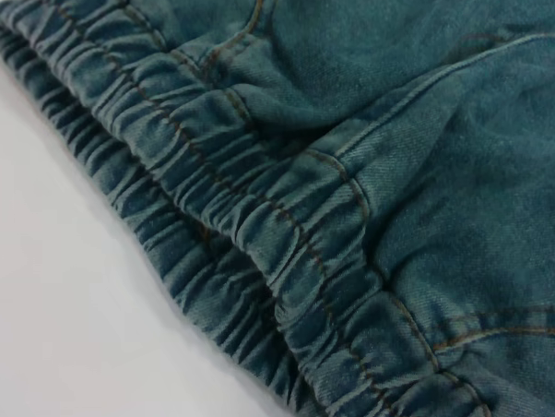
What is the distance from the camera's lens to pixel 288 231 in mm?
186

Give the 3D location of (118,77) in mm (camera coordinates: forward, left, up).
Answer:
(198, 56, 46)

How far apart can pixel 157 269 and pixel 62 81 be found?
0.238 feet

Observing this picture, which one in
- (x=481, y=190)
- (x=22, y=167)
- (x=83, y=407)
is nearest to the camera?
(x=83, y=407)

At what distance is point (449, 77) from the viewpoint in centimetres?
22.9

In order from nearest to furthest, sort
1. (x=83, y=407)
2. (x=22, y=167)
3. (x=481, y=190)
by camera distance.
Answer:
(x=83, y=407) → (x=22, y=167) → (x=481, y=190)

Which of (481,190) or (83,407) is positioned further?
(481,190)

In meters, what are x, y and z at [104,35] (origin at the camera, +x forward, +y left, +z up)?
(0.204, 0.062, 0.062)

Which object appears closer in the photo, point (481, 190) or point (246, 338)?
point (246, 338)

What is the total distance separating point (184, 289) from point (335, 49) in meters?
0.112

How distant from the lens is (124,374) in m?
0.179

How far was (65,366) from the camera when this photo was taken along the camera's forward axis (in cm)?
17.6

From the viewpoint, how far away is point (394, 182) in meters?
0.207

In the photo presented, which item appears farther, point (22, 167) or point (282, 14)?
point (282, 14)

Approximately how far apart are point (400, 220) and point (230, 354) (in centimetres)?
8.0

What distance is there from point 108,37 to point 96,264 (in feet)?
0.268

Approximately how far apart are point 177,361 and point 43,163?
8.4 centimetres

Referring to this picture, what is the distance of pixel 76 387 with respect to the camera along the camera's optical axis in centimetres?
17.5

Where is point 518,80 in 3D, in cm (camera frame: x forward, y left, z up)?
(24.5, -10.3, 5.5)

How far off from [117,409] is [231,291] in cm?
5.1

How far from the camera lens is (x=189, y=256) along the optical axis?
193 mm

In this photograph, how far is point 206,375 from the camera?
185 millimetres

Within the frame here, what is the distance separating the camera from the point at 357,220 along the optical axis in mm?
195
